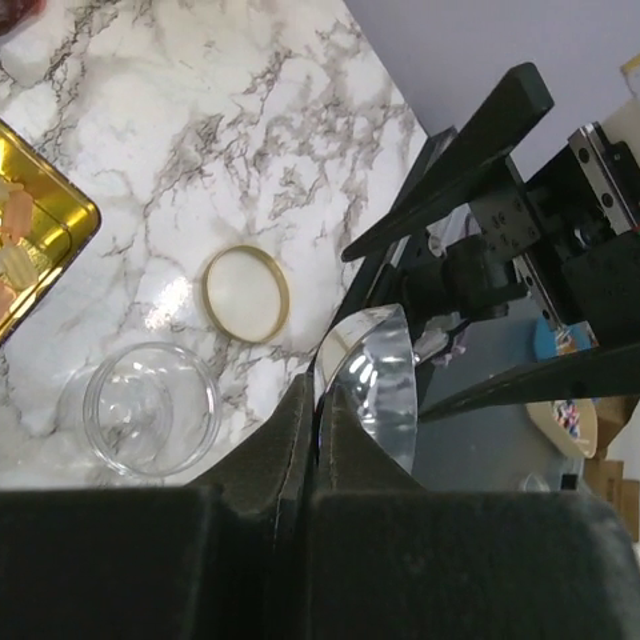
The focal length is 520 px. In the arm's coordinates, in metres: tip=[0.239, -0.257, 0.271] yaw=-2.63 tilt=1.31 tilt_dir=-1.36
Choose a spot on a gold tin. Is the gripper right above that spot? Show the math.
Gold tin: at (66, 226)
Spot straight below the gripper: (34, 443)
Offset right in the picture ~ -0.010 m (measured in the arm's xy plane; from this camera angle, the point appears right of the landing spot)
Offset up in the picture ~ 0.135 m
Picture right, in the arm's axes = (cos(yaw), sin(yaw)) = (cos(-2.63), sin(-2.63)) = (-0.872, -0.490)
Picture up, in the arm's axes = (-sin(yaw), cos(yaw)) = (0.490, -0.872)
Move = offset right * picture right + offset up * picture up = -0.010 * (-0.872, -0.490) + 0.135 * (0.490, -0.872) = (0.075, -0.113) m
New position = tip + move = (0.239, -0.257) + (0.075, -0.113) = (0.314, -0.370) m
Distance to move = sqrt(0.075**2 + (-0.113)**2) = 0.136 m
Lined up (within 0.02 m)? 0.136 >= 0.02, so no
